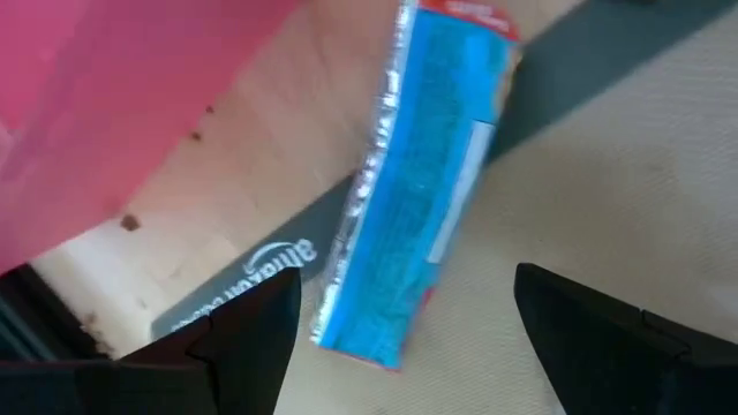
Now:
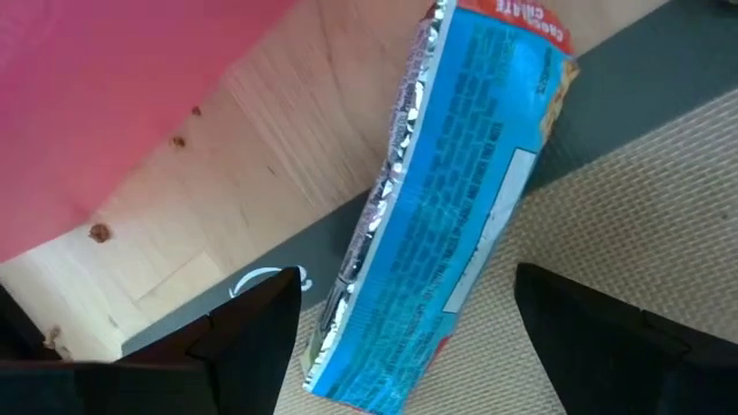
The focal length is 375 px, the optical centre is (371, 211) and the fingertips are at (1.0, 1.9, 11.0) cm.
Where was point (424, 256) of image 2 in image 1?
[406, 215]
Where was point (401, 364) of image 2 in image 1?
[394, 312]
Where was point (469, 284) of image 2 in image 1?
[447, 236]
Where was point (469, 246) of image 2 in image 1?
[443, 204]
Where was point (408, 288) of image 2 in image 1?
[395, 244]
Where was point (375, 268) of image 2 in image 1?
[366, 228]
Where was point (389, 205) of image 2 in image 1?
[374, 175]
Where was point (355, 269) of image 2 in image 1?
[350, 230]
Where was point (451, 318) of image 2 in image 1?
[434, 268]
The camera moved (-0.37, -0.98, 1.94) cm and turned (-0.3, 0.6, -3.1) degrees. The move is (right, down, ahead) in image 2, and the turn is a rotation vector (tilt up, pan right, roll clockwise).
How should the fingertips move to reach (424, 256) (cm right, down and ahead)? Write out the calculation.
In image 1: (406, 215)
Lens distortion: small
Corrected for the turn = (406, 215) rotated by (0.3, -0.6, 3.1) degrees = (402, 215)
Parallax in y = 215 - 256 = -41 px
Pixels from centre = 215 - 211 = 4 px
Depth = (focal length × move down - pixels from centre × move ahead) / parallax = (375 × (-0.98) - 4 × 1.94) / (-41) = (-367.5 - 7.76) / (-41) = -375.26 / (-41) = 9.2 cm
Right of the camera = (x - centre x) × depth / focal length = (424 - 371) × 9.2 / 375 = 1.3 cm
Down from the camera = (y - centre y) × depth / focal length = (256 - 211) × 9.2 / 375 = 1.1 cm
Offset = (right, down, depth) - fingertips = (1.3, 1.1, 9.2) - (1.0, 1.9, 11.0) = (0.3, -0.8, -1.8) cm
Is that point where the fingertips would close? maybe
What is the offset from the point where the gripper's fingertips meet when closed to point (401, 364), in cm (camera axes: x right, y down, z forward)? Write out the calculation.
In image 1: (394, 312)
Lens distortion: small
Corrected for the turn = (394, 312) rotated by (0.3, -0.6, 3.1) degrees = (385, 311)
Parallax in y = 311 - 364 = -53 px
Pixels from centre = 311 - 211 = 100 px
Depth = (focal length × move down - pixels from centre × move ahead) / parallax = (375 × (-0.98) - 100 × 1.94) / (-53) = (-367.5 - 194) / (-53) = -561.5 / (-53) = 10.6 cm
Right of the camera = (x - centre x) × depth / focal length = (401 - 371) × 10.6 / 375 = 0.8 cm
Down from the camera = (y - centre y) × depth / focal length = (364 - 211) × 10.6 / 375 = 4.3 cm
Offset = (right, down, depth) - fingertips = (0.8, 4.3, 10.6) - (1.0, 1.9, 11.0) = (-0.2, 2.4, -0.4) cm
Is that point where the fingertips would close? no
